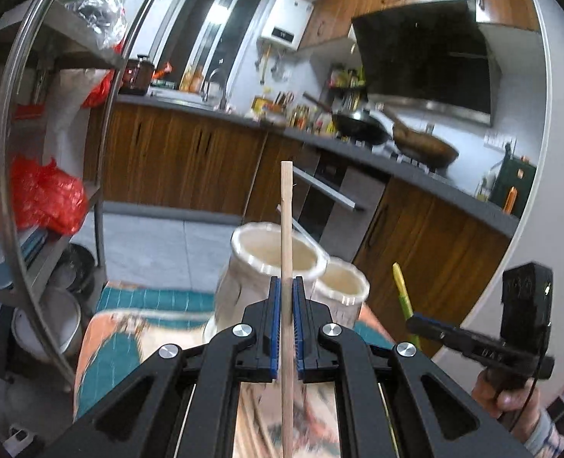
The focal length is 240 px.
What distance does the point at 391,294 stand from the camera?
24.66 inches

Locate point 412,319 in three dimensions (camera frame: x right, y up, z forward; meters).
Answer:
(0.125, -0.087, 0.189)

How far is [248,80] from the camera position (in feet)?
5.729

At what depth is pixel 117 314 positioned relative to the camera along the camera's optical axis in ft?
0.729

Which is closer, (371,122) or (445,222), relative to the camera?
(445,222)

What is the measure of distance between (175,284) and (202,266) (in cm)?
22.2

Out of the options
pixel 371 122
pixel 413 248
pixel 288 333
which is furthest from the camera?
pixel 371 122

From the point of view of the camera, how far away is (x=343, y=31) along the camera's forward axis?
1111 mm

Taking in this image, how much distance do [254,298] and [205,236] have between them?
4.617ft

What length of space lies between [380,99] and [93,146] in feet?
6.143

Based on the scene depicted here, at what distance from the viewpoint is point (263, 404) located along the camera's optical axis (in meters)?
0.199

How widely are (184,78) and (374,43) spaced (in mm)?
1496

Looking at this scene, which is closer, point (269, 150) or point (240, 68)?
point (269, 150)

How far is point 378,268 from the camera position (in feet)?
2.236

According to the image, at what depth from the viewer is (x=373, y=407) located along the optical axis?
0.045 meters

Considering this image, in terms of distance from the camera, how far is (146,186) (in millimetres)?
1342

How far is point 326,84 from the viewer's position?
171.9 centimetres

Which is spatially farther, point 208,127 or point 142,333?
point 208,127

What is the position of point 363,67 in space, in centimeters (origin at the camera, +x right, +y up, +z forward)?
(53.7, 106.4, 122.6)

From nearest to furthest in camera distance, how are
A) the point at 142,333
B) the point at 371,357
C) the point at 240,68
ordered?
the point at 371,357 → the point at 142,333 → the point at 240,68

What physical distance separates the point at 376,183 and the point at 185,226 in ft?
4.129

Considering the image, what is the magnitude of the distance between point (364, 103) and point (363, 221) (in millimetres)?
1169

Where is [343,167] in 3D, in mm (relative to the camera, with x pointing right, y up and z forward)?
(232, 233, 856)
